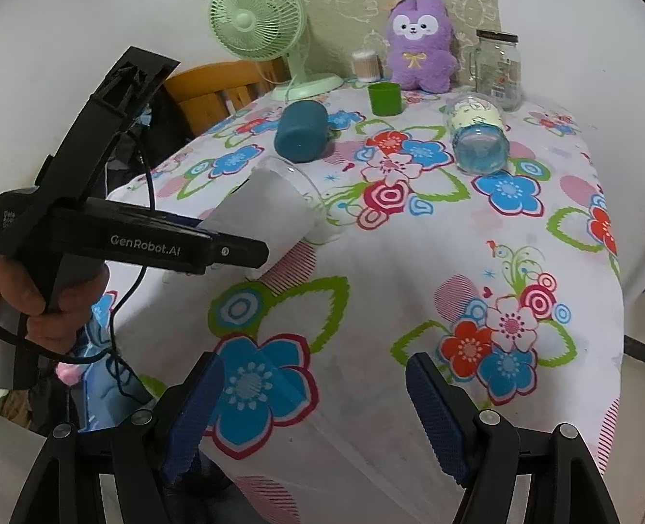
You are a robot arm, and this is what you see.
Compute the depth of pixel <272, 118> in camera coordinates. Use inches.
Looks like 20.3 inches.
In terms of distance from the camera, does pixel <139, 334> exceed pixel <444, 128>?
nope
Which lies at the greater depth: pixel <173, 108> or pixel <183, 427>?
That's pixel <173, 108>.
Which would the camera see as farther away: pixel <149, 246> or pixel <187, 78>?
Pixel <187, 78> lies farther out.
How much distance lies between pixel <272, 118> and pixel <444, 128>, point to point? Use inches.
Somewhere around 12.5 inches.
